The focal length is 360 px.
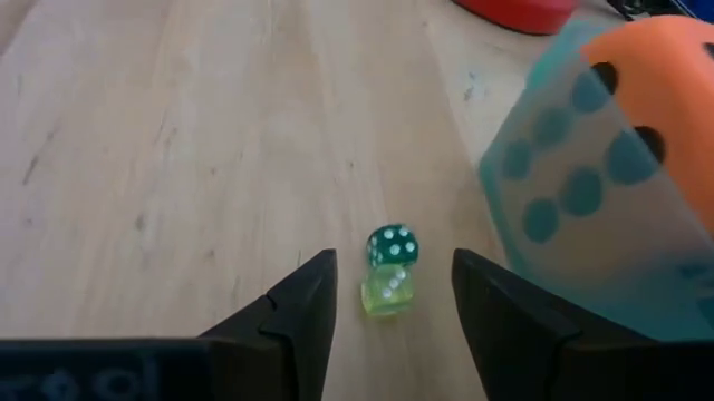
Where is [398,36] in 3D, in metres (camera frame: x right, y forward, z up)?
(0.021, 0.199, 0.093)

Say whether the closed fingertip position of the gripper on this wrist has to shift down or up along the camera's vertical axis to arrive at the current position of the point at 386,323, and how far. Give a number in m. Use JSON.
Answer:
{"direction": "down", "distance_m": 0.020}

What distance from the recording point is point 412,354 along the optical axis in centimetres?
11.4

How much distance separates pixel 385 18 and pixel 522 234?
0.143 m

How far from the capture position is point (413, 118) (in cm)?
16.9

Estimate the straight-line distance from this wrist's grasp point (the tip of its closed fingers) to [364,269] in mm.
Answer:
18

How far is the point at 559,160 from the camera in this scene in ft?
0.389

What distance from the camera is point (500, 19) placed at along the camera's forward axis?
238 mm

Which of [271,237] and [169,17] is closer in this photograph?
[271,237]

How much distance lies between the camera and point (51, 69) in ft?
0.423

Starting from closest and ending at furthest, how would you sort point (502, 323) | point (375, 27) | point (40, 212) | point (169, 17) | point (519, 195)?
point (502, 323) → point (40, 212) → point (519, 195) → point (169, 17) → point (375, 27)

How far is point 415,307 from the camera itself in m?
0.122

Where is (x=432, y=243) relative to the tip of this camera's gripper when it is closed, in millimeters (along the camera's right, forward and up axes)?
(17, 28, 3)

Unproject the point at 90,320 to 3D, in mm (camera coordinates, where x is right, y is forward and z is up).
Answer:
(-71, 95, -31)

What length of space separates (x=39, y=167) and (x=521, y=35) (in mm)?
264

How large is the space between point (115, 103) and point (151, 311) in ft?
0.257

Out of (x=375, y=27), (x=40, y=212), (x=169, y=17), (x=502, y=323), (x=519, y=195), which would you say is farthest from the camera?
(x=375, y=27)

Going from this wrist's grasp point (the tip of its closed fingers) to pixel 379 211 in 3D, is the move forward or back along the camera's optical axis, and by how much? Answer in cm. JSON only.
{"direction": "forward", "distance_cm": 2.9}

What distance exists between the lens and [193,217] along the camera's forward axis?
116 mm

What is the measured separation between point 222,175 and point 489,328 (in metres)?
0.097

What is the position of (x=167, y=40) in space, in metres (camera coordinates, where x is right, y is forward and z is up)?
(-0.081, 0.151, 0.069)

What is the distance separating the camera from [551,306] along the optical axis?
69 millimetres

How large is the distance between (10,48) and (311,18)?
4.79 inches

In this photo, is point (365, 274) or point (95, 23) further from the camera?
point (95, 23)

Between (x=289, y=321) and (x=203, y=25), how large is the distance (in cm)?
15.2

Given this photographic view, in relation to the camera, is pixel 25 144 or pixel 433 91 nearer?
pixel 25 144

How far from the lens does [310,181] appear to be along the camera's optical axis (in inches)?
5.34
